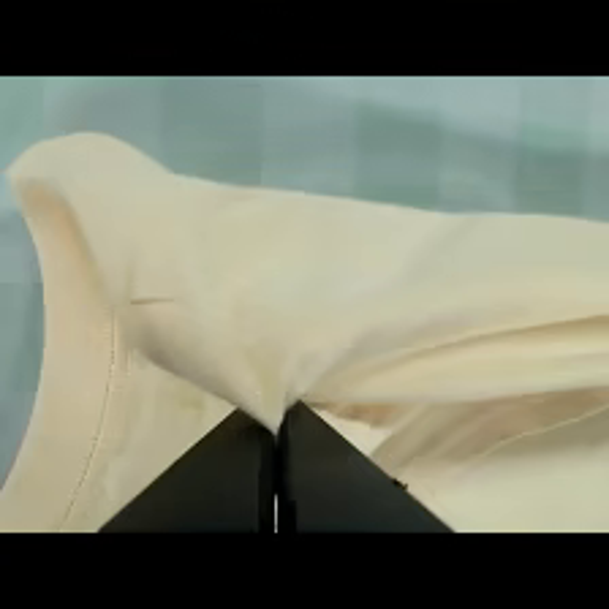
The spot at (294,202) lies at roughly 26 centimetres from the camera.
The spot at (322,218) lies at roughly 26 centimetres from the camera.
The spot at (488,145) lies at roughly 28 centimetres from the camera.
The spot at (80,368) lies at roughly 23 centimetres from the camera.
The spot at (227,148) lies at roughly 25 centimetres from the camera.
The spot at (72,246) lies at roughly 23 centimetres from the camera.
